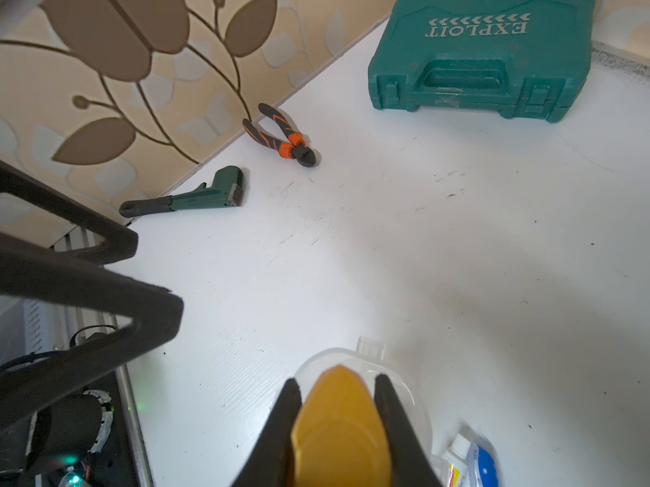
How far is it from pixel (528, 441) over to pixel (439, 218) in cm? Just about 20.1 cm.
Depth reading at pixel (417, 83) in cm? I'd estimate 34.6 cm.
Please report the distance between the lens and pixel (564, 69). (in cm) Its depth is about 27.9 cm.
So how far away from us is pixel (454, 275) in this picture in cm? That's 28.1 cm.
